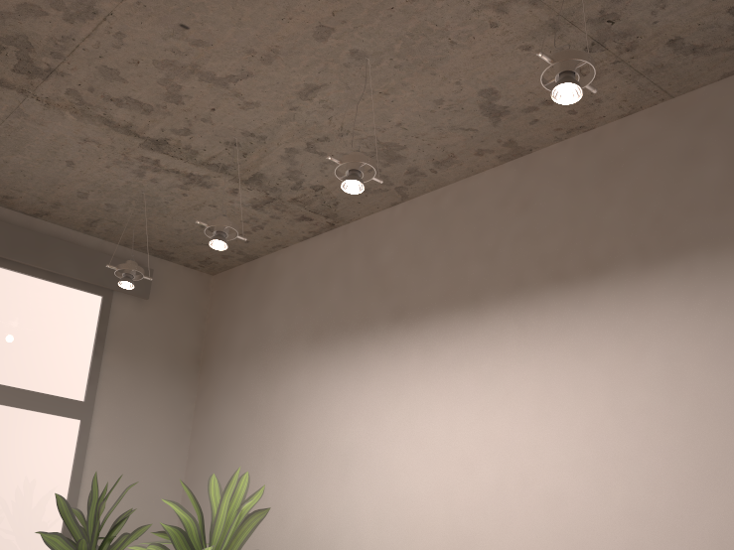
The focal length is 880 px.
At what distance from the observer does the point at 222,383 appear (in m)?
4.82

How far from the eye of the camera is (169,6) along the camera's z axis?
2.80 metres

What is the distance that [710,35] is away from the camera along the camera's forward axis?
8.86ft

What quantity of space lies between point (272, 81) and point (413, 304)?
1.13 m

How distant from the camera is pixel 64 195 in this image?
4298 millimetres

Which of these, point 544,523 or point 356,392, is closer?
point 544,523

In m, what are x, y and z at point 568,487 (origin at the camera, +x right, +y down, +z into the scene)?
(0.67, 0.71, 2.87)

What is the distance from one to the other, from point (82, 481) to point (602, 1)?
342 centimetres

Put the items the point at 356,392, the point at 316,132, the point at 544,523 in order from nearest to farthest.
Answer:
the point at 544,523
the point at 316,132
the point at 356,392

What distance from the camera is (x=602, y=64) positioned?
2.89m

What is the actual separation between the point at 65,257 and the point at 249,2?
7.79ft

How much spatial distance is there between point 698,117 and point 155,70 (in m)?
1.85

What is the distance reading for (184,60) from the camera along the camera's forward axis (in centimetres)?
308

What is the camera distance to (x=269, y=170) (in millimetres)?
3832

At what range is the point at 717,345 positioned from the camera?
263 cm

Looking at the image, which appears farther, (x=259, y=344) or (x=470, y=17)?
(x=259, y=344)

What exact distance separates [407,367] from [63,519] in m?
1.79

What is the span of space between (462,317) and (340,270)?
924 millimetres

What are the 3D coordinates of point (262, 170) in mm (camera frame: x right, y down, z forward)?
(-451, -449, 3839)

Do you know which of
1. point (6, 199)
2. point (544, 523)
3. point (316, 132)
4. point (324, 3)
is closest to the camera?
point (324, 3)

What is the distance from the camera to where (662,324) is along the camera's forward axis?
9.16ft

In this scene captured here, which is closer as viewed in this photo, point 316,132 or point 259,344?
point 316,132

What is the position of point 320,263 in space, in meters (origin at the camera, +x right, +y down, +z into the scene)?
(-0.23, -0.05, 4.40)
